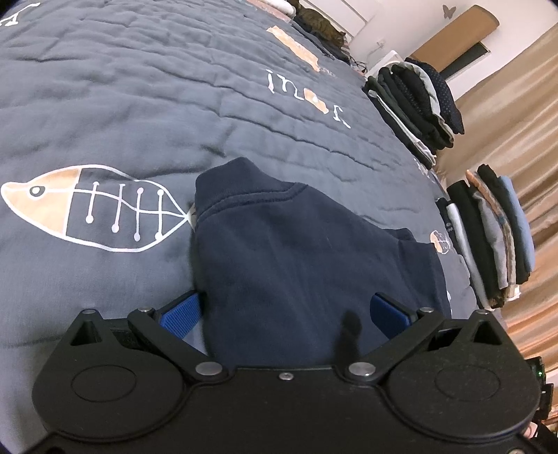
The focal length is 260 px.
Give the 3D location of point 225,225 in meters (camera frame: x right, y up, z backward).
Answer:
(-0.028, 0.002, -0.119)

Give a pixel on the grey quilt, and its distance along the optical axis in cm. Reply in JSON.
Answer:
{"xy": [140, 105], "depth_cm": 15.3}

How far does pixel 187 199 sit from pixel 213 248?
4.9cm

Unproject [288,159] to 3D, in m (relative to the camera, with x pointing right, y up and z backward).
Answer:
(0.002, 0.069, -0.247)

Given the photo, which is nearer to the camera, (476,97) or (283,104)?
(283,104)

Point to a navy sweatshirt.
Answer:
(279, 244)

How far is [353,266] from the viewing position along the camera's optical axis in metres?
0.18

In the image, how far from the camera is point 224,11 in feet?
1.45

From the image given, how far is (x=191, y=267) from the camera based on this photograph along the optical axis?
0.428 ft

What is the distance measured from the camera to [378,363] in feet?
0.20

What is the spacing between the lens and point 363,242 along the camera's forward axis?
19.4 cm

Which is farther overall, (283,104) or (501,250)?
(501,250)

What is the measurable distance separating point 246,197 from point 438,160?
70.22 inches

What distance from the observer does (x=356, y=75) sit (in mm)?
1001

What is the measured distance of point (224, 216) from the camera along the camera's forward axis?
11.9 centimetres

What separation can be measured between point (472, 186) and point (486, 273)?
0.772 ft

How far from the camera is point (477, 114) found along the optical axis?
125.4 cm

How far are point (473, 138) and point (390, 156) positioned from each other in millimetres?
1309

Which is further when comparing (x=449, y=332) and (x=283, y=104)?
(x=283, y=104)
